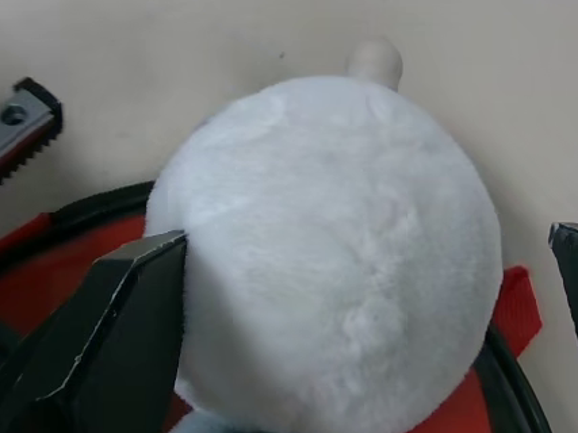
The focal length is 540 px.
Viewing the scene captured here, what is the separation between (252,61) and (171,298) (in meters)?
0.141

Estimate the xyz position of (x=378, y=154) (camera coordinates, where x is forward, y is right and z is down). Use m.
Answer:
(0.095, 0.016, -0.011)

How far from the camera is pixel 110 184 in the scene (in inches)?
7.20

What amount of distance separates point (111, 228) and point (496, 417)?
12.2 centimetres

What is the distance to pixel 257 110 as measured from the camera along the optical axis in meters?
0.100

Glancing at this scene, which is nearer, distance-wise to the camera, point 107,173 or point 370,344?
point 370,344

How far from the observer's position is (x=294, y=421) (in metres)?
0.087

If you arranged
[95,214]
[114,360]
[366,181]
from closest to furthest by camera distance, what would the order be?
[114,360]
[366,181]
[95,214]

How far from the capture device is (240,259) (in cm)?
8.9

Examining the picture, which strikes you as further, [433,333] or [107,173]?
[107,173]

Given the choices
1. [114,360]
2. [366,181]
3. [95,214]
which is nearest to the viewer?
[114,360]

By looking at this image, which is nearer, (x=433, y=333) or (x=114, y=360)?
(x=114, y=360)

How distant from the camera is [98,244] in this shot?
0.527 feet

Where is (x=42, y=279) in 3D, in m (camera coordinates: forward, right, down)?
(0.155, -0.070, 0.018)

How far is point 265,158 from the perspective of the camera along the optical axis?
0.308 ft

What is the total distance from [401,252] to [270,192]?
0.024 metres

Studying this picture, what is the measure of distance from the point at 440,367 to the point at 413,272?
0.75 inches

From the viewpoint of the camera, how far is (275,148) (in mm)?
95

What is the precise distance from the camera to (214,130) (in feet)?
0.329

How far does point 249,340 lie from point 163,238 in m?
0.022

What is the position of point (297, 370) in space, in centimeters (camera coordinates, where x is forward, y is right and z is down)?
(8.6, 0.1, 2.4)

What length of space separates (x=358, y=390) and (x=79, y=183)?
13.2 cm

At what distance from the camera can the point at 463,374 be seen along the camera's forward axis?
10.3 cm
